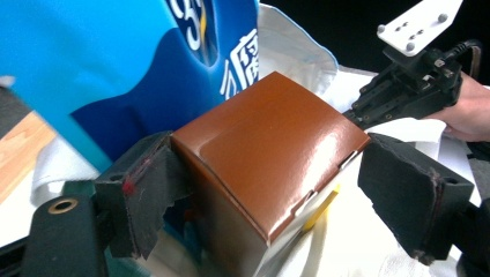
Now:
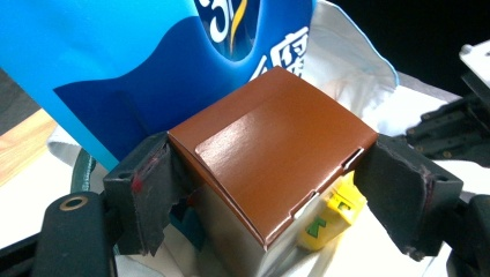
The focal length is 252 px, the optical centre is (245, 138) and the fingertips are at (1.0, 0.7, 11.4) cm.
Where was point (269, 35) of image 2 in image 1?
[227, 39]
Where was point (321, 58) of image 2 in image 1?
[266, 56]
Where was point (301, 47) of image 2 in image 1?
[254, 48]
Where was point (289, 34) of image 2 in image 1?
[242, 37]
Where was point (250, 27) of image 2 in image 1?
[211, 33]
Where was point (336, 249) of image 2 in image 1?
[328, 223]
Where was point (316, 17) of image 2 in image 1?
[258, 20]
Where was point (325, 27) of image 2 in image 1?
[266, 28]
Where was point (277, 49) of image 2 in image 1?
[235, 51]
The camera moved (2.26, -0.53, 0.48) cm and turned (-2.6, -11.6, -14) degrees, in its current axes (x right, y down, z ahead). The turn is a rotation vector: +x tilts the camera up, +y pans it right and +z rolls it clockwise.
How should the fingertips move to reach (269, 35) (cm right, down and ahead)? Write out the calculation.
Same point in image 1: (227, 39)
Lens distortion: small
Without the rotation = (227, 39) rotated by (2.6, 11.6, 14) degrees = (305, 29)
Parallax in x = 305 − 269 = 36 px
Pixels from centre = 305 − 245 = 60 px
Depth = (focal length × move right − pixels from centre × move ahead) / parallax = (252 × 2.26 − 60 × 0.48) / 36 = (569.52 − 28.8) / 36 = 540.72 / 36 = 15.0 cm
Right of the camera = (x − centre x) × depth / focal length = (269 − 245) × 15.0 / 252 = 1.4 cm
Down from the camera = (y − centre y) × depth / focal length = (35 − 138) × 15.0 / 252 = -6.1 cm
From the fingertips = (right, down, depth) − fingertips = (1.4, -6.1, 15.0) − (1.0, 0.7, 11.4) = (0.4, -6.8, 3.6) cm
Would closing now pinch that exact spot? no
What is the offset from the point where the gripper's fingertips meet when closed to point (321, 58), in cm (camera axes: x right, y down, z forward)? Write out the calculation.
Same point in image 1: (266, 56)
Lens distortion: small
Without the rotation = (266, 56) rotated by (2.6, 11.6, 14) degrees = (342, 54)
Parallax in x = 342 − 321 = 21 px
Pixels from centre = 342 − 245 = 97 px
Depth = (focal length × move right − pixels from centre × move ahead) / parallax = (252 × 2.26 − 97 × 0.48) / 21 = (569.52 − 46.56) / 21 = 522.96 / 21 = 24.9 cm
Right of the camera = (x − centre x) × depth / focal length = (321 − 245) × 24.9 / 252 = 7.5 cm
Down from the camera = (y − centre y) × depth / focal length = (58 − 138) × 24.9 / 252 = -7.9 cm
From the fingertips = (right, down, depth) − fingertips = (7.5, -7.9, 24.9) − (1.0, 0.7, 11.4) = (6.5, -8.6, 13.5) cm
Would closing now pinch that exact spot? no
